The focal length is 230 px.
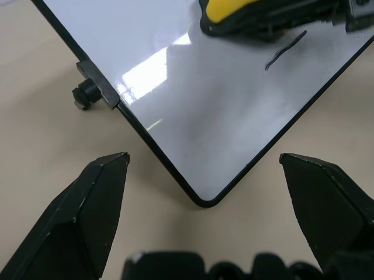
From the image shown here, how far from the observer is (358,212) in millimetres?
61

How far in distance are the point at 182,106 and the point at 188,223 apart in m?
0.078

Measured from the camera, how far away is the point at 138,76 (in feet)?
0.478

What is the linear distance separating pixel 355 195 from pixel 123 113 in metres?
0.120

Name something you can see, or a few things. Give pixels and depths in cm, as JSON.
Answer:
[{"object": "whiteboard", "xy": [193, 116], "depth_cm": 15.6}]

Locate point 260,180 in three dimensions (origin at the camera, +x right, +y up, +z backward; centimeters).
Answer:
(5.2, -2.8, -16.5)

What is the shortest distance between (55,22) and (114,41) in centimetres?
3.4

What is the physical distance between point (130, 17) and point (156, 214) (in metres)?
0.132

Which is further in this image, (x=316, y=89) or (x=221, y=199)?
(x=316, y=89)

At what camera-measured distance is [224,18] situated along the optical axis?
0.483 feet

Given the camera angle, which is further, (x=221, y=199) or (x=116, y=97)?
(x=221, y=199)

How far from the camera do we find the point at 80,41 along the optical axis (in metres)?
0.135

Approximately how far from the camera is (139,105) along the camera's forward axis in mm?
144

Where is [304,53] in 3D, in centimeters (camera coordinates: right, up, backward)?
(10.2, 7.6, -19.8)

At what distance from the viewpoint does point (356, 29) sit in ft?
0.402

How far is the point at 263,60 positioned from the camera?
0.182 m

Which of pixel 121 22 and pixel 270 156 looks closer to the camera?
pixel 121 22

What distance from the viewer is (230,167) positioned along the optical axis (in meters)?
0.163
